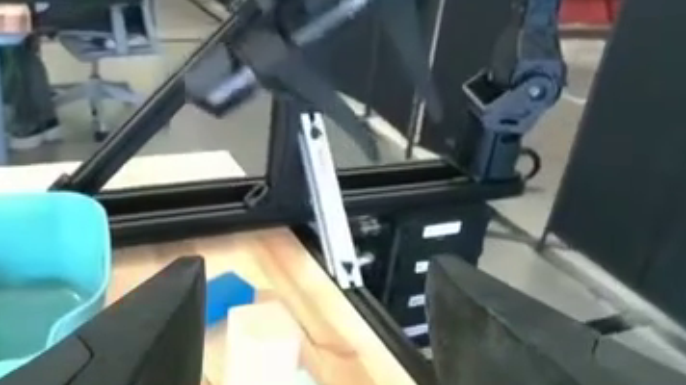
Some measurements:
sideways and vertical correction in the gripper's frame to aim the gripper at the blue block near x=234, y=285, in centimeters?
It's 3.6 cm left and 18.6 cm down.
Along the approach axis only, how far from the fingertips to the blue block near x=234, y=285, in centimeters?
Around 32.7 cm to go.
